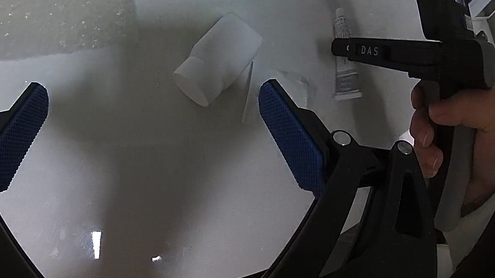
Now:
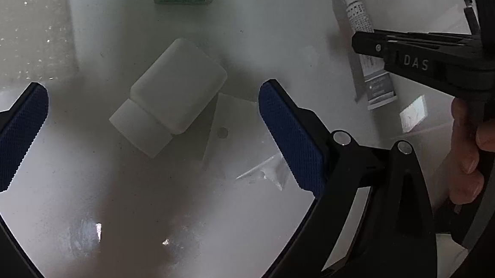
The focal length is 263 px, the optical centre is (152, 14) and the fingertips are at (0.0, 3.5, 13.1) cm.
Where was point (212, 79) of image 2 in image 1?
[251, 48]
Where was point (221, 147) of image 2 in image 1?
[254, 110]
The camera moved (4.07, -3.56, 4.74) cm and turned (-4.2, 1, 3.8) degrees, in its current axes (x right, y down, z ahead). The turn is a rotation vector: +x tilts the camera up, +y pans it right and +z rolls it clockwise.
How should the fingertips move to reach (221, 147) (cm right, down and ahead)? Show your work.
Match in image 1: (254, 110)
Lens distortion: too large to triangulate
Estimated depth ≈ 15.9 cm
Right of the camera ≈ 4.8 cm
Down from the camera ≈ 9.1 cm
Offset = (right, down, depth) - fingertips = (4.8, 9.1, 15.9) - (0.0, 3.5, 13.1) = (4.8, 5.6, 2.8) cm
Is that point where the fingertips would close? no
